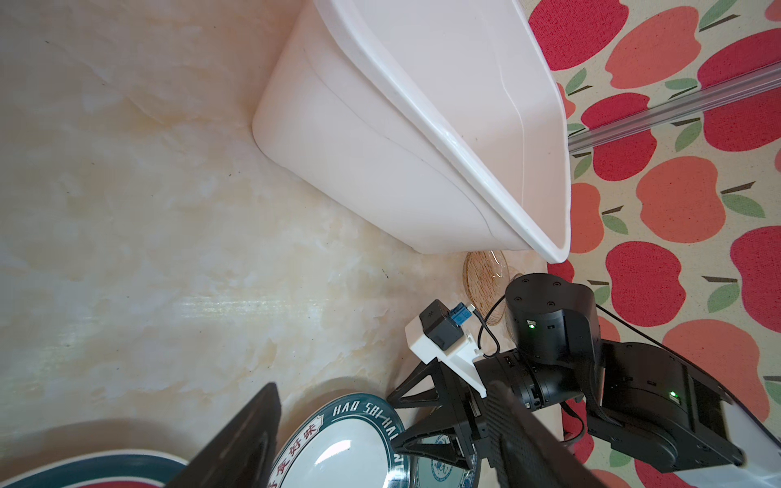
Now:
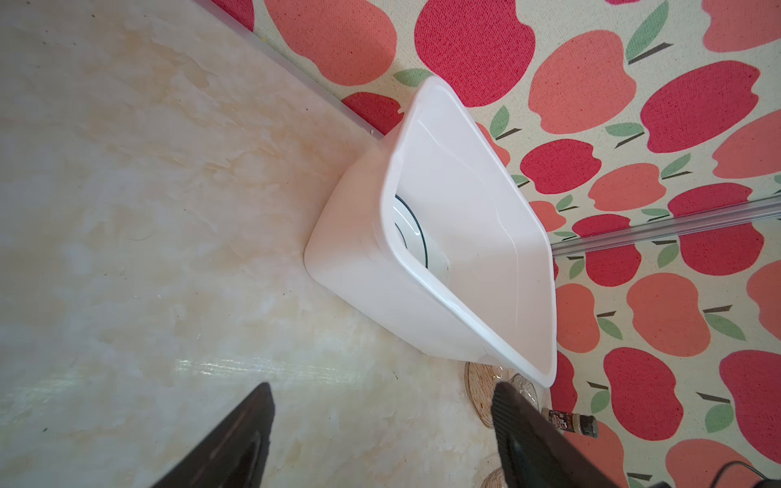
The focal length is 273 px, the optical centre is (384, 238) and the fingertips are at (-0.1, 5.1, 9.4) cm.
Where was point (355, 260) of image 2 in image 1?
[308, 95]
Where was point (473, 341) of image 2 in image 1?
[472, 211]
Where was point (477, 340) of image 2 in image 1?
[477, 208]
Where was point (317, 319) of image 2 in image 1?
[281, 208]
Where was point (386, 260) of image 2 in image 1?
[345, 67]
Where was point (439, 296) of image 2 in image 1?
[422, 113]
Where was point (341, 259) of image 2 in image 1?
[288, 102]
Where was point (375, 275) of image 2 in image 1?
[339, 116]
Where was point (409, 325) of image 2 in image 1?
[395, 204]
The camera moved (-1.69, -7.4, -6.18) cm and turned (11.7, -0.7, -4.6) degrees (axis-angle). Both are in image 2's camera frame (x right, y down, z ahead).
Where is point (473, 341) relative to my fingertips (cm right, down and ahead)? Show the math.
Match in image 1: (472, 211)
Lens distortion: small, but non-square pixels can throw off triangulation
Estimated depth ≈ 29.9 cm
Right of the camera ≈ 9.7 cm
Down from the camera ≈ 10.6 cm
From the fingertips = (right, down, depth) - fingertips = (9.7, 10.6, 29.9) - (-0.1, 5.1, 9.4) = (9.8, 5.5, 20.5) cm
Is that point where the fingertips would close? no
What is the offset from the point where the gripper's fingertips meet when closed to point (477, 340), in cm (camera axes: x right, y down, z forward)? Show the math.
Match in image 1: (477, 208)
Lens distortion: small, but non-square pixels can throw off triangulation
Estimated depth ≈ 29.3 cm
Right of the camera ≈ 9.9 cm
Down from the camera ≈ 10.3 cm
From the fingertips = (right, down, depth) - fingertips = (9.9, 10.3, 29.3) - (-0.1, 5.1, 9.4) = (10.0, 5.2, 19.9) cm
Is that point where the fingertips would close? no
